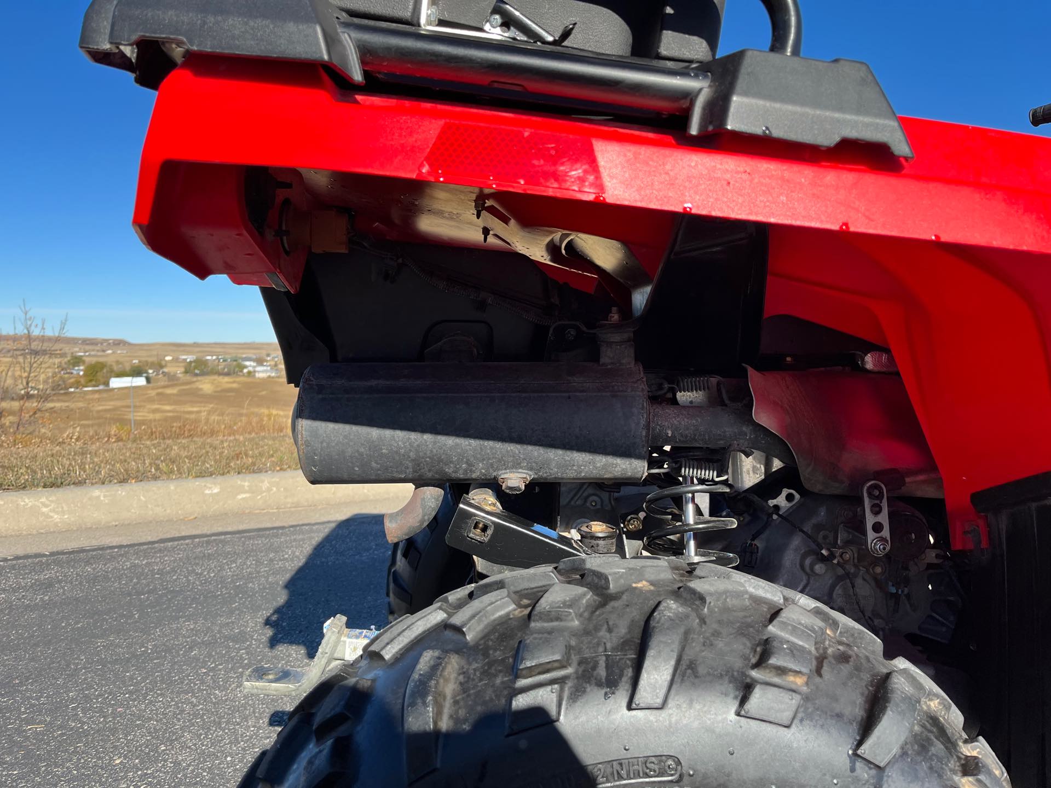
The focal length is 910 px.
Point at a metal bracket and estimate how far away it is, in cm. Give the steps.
Position in the image: (504, 535)
Opposite edges: (453, 519), (585, 554)
Size in the image = sqrt((585 - 453)^2 + (554 - 519)^2) = 137 px
Real size: about 16.9 cm
Depth = focal length * real size / size in the image = 910 * 16.9 / 137 = 112.3 cm
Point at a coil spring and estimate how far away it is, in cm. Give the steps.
Position in the image: (684, 527)
Opposite edges: (644, 502), (739, 559)
Size in the image = sqrt((739 - 644)^2 + (559 - 502)^2) = 111 px
Real size: about 13.8 cm
Depth = focal length * real size / size in the image = 910 * 13.8 / 111 = 113.1 cm
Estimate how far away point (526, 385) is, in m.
1.072
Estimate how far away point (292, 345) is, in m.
1.252
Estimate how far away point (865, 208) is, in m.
0.770
